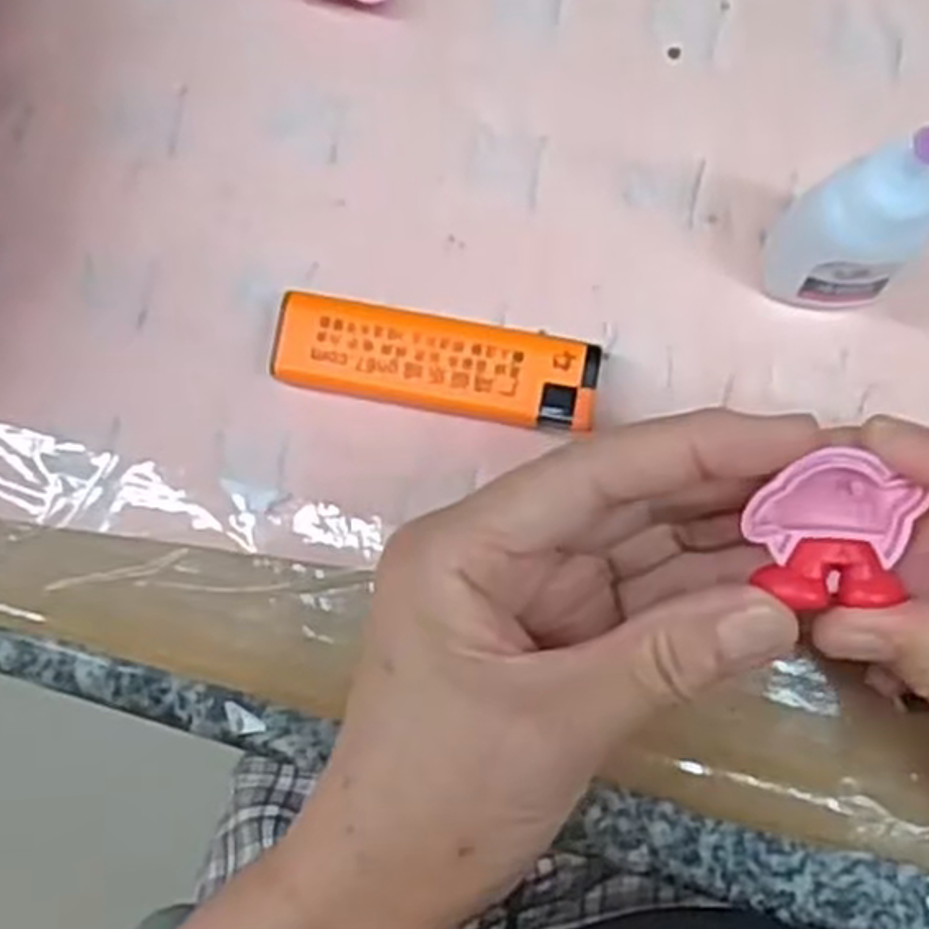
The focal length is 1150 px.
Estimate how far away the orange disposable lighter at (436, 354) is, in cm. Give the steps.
Opposite edges: (273, 335), (595, 391)
Physical span ≈ 8.1 cm
Apparent span = √((595 - 273)² + (391 - 335)²) = 327 px
Distance = focal length · physical span / apparent span = 1150 · 8.1 / 327 = 28.5 cm
